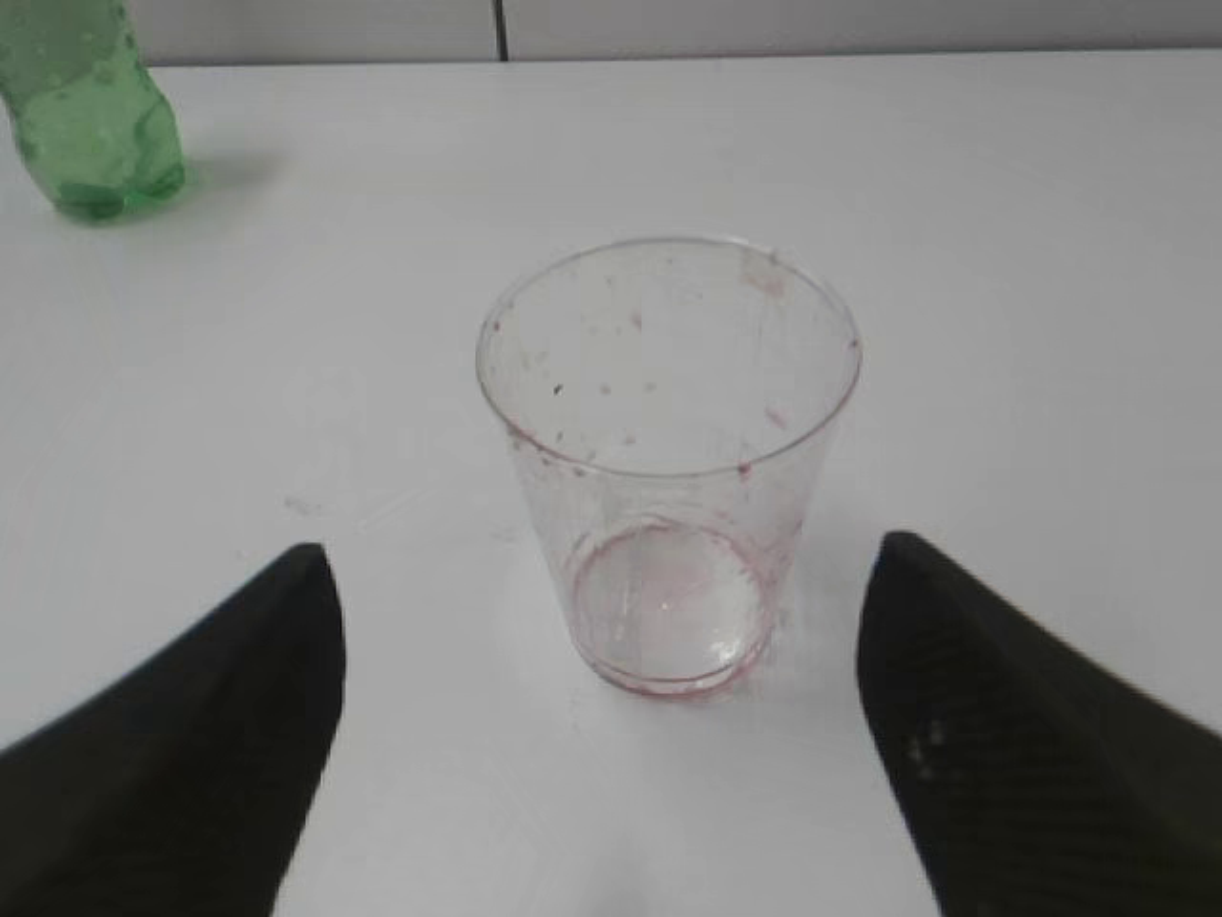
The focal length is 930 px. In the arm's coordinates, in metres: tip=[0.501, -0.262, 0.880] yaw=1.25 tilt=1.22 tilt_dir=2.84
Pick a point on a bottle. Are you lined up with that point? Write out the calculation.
Bottle: at (96, 132)
Going straight down, the gripper lands at: (631, 906)
Error right in the image ≈ -0.190 m
Error up in the image ≈ 0.267 m
Image right, in the arm's axes = (cos(yaw), sin(yaw)) = (cos(1.25), sin(1.25)) = (0.315, 0.949)
Image up, in the arm's axes = (-sin(yaw), cos(yaw)) = (-0.949, 0.315)
Move = error right * image right + error up * image up = -0.190 * (0.315, 0.949) + 0.267 * (-0.949, 0.315) = (-0.313, -0.096) m
Goal = tip + move = (0.501, -0.262) + (-0.313, -0.096) = (0.188, -0.358) m
Length of the move = sqrt((-0.313)^2 + (-0.096)^2) = 0.327 m
Lined up (within 0.02 m)? 0.327 >= 0.02, so no
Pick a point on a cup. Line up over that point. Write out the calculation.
Cup: at (669, 381)
Going straight down, the gripper lands at: (631, 906)
Error right in the image ≈ 0.016 m
Error up in the image ≈ 0.102 m
Image right, in the arm's axes = (cos(yaw), sin(yaw)) = (cos(1.25), sin(1.25)) = (0.315, 0.949)
Image up, in the arm's axes = (-sin(yaw), cos(yaw)) = (-0.949, 0.315)
Move = error right * image right + error up * image up = 0.016 * (0.315, 0.949) + 0.102 * (-0.949, 0.315) = (-0.092, 0.047) m
Goal = tip + move = (0.501, -0.262) + (-0.092, 0.047) = (0.409, -0.215) m
Length of the move = sqrt((-0.092)^2 + 0.047^2) = 0.103 m
Lined up before moving (within 0.02 m)? 0.103 >= 0.02, so no
